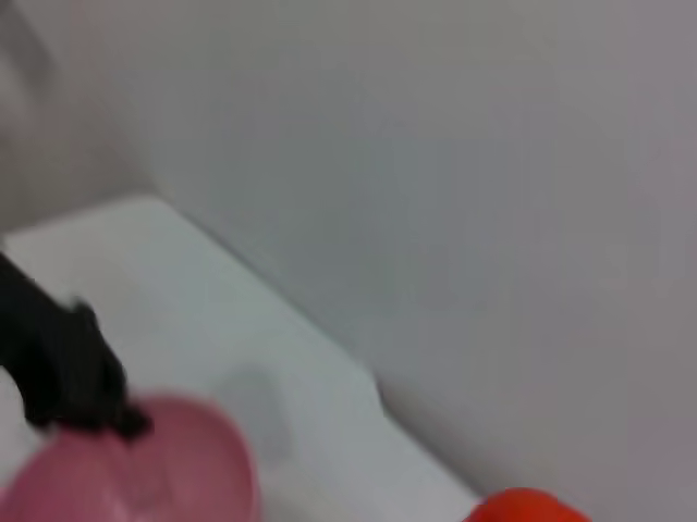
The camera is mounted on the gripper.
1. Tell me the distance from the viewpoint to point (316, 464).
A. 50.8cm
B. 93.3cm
A. 50.8cm
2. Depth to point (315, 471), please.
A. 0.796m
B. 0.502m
B. 0.502m
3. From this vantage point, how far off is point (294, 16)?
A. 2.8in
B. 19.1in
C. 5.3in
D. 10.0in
B. 19.1in
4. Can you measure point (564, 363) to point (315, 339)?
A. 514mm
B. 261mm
B. 261mm
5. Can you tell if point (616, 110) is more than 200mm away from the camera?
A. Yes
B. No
A. Yes
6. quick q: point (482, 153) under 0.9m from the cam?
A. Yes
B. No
A. Yes
